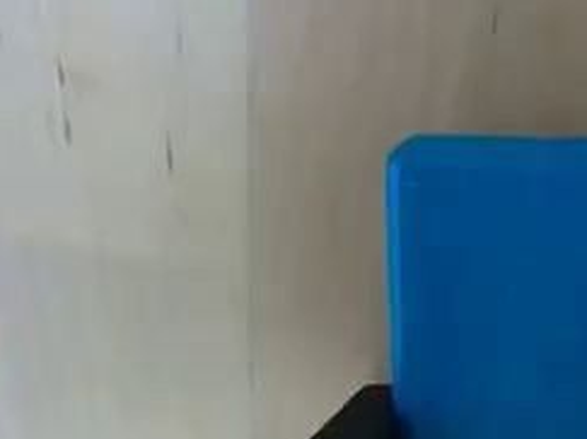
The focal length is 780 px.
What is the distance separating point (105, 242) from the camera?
110mm

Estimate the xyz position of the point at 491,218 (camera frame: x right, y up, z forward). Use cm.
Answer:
(2.1, 0.0, 8.1)

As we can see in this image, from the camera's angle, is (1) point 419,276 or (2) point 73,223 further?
(2) point 73,223

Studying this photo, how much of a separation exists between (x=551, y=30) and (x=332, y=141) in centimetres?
2.9

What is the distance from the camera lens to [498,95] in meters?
0.090

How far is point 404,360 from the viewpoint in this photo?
0.087 meters

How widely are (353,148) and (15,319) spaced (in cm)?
5.6

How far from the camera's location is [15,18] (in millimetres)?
104

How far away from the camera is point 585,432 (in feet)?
0.275

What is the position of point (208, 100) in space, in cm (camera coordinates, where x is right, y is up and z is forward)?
(-1.0, 1.4, 10.0)

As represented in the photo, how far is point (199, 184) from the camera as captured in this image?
0.340 ft

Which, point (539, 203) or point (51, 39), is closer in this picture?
point (539, 203)

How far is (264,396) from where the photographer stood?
0.360 feet

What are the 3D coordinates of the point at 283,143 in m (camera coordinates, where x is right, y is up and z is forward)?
(-0.001, 0.009, 0.099)

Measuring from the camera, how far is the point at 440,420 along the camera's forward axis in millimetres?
88

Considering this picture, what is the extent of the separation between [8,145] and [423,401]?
63 mm

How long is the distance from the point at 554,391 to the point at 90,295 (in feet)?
0.211

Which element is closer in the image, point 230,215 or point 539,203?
point 539,203

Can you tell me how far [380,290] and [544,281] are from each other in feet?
0.083

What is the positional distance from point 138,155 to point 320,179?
0.077 ft

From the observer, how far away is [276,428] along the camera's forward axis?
0.363 feet
